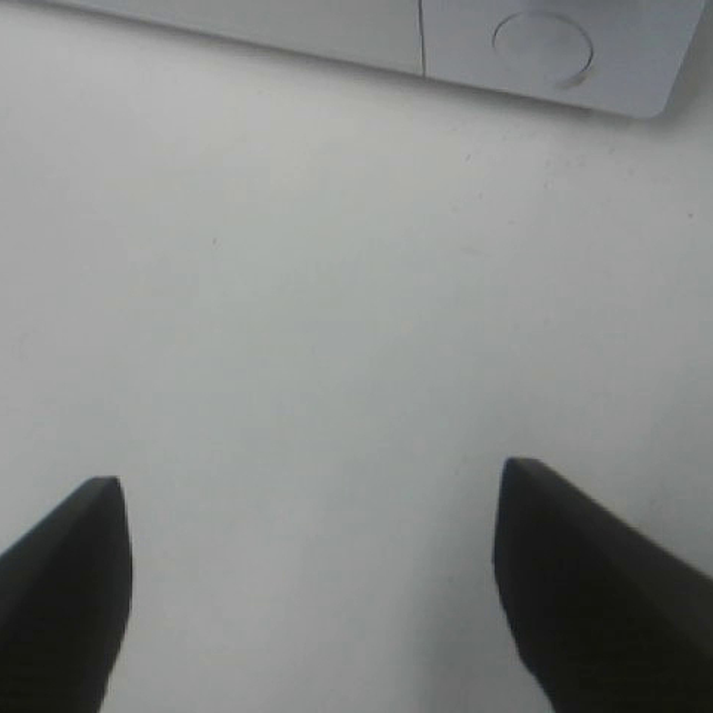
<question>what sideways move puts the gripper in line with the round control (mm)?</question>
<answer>97 mm to the right.</answer>
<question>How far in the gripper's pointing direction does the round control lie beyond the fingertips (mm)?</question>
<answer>196 mm.</answer>
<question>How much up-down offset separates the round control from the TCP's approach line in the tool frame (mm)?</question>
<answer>72 mm up.</answer>
